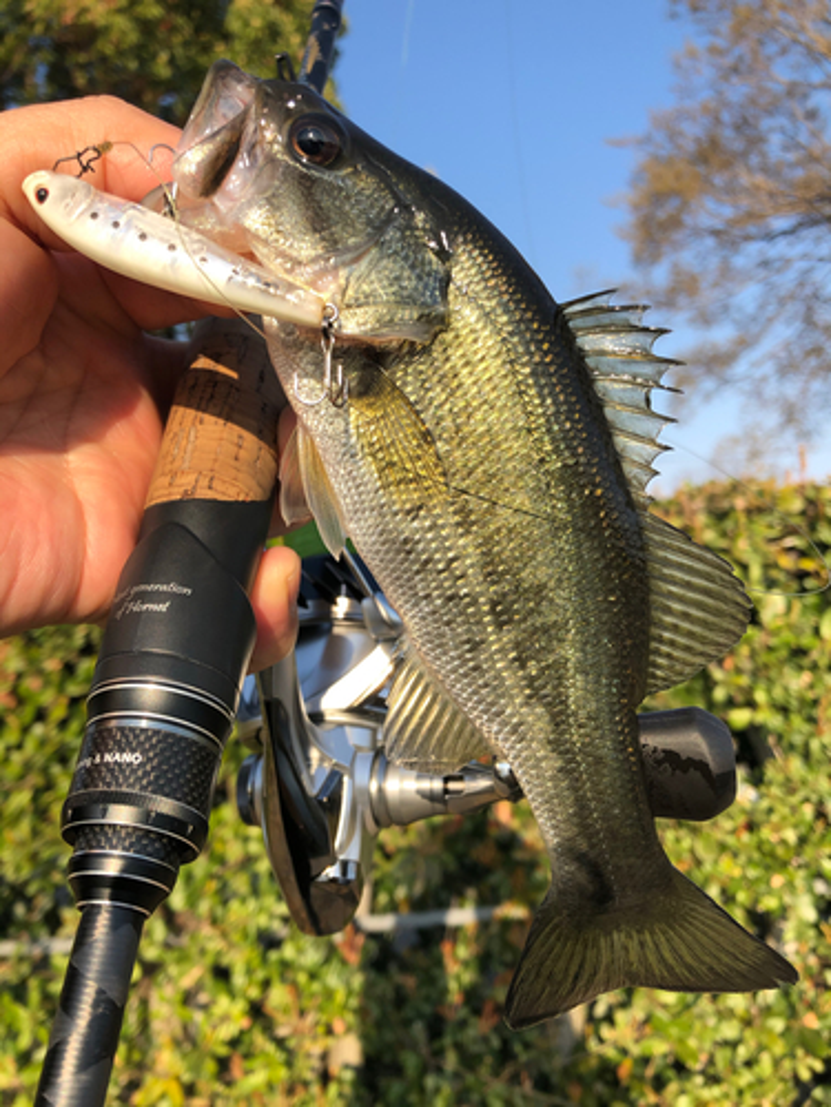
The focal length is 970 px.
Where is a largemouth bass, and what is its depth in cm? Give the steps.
Pixel: (488, 514)
Edges: (289, 83), (694, 986)
Size in the image = √((694 - 289)² + (986 - 83)²) = 990 px
Physical size ≈ 18.1 cm
Depth = focal length · physical size / size in the image = 970 · 18.1 / 990 = 17.7 cm
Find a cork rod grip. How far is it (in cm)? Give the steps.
Pixel: (222, 421)
Edges: (204, 499), (242, 322)
Size in the image = √((242 - 204)² + (499 - 322)²) = 181 px
Physical size ≈ 3.7 cm
Depth = focal length · physical size / size in the image = 970 · 3.7 / 181 = 19.8 cm
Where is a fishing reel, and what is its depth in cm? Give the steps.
Pixel: (353, 769)
Edges: (238, 733), (734, 769)
Size in the image = √((734 - 238)² + (769 - 733)²) = 497 px
Physical size ≈ 11.4 cm
Depth = focal length · physical size / size in the image = 970 · 11.4 / 497 = 22.2 cm
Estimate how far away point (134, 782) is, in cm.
15.2
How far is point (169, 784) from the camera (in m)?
0.15
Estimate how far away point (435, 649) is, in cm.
17.9
